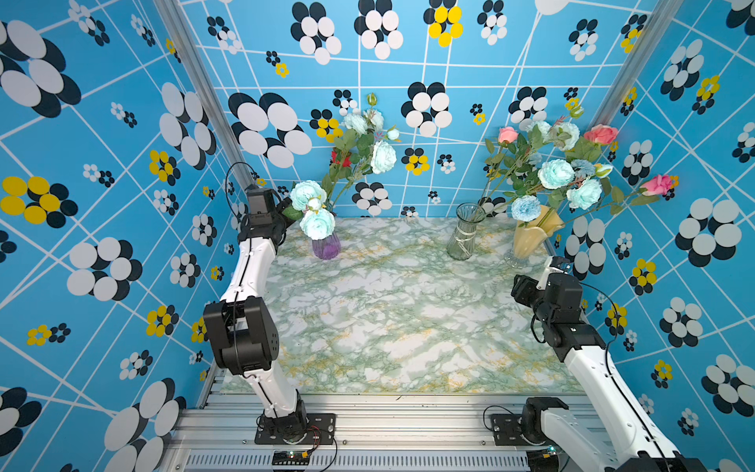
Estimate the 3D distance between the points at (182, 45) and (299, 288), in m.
0.755
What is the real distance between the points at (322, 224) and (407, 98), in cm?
51.8
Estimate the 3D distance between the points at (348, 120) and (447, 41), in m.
0.334
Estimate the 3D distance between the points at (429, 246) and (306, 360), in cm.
61.1
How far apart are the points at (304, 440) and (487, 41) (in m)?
1.143
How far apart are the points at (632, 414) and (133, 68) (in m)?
1.129
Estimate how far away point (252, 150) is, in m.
1.008
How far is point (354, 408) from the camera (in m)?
0.814
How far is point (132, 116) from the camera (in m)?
0.620
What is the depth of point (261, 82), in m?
0.842
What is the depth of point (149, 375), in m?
0.671
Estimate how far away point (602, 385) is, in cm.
47.3
